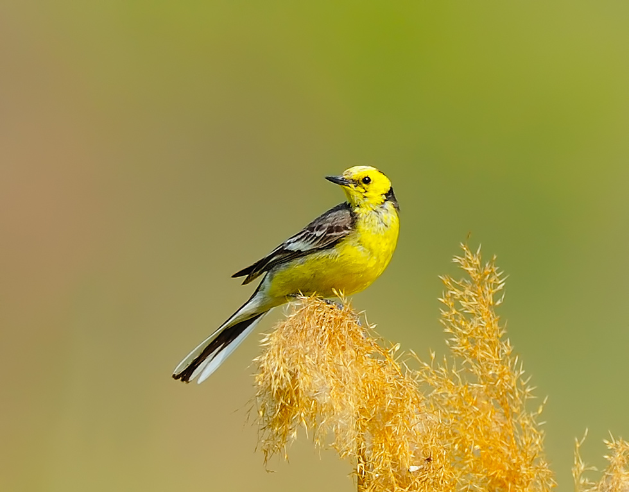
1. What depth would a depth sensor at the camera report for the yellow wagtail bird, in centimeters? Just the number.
53.4
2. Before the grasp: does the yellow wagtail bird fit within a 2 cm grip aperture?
nope
